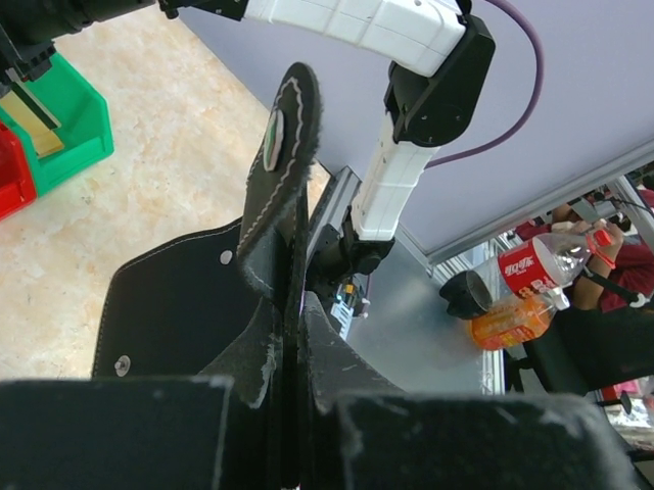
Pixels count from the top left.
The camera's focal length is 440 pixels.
Depth estimate for the surface at (x=72, y=148), please. Give it in centimeters. It's about 50.7 cm away.
Depth estimate for the surface at (x=480, y=335), please. Give it in centimeters. It's about 100.9 cm away.
Depth estimate for the surface at (x=610, y=199), please. Give it in centimeters. It's about 107.4 cm away.
Depth estimate for the surface at (x=507, y=313), please. Give it in centimeters. It's about 96.9 cm away.
Depth estimate for the surface at (x=524, y=420), please. Give it in centimeters. It's about 3.3 cm away.
Depth estimate for the surface at (x=612, y=39), please. Give it in centimeters. It's about 72.0 cm away.
What's the spatial distance between the surface at (x=72, y=148) and the surface at (x=480, y=335)? Give it in centimeters. About 87.8 cm.
How far is the surface at (x=450, y=211) from where the picture was taken? Give it in centimeters. The surface at (x=450, y=211) sits about 97.4 cm away.
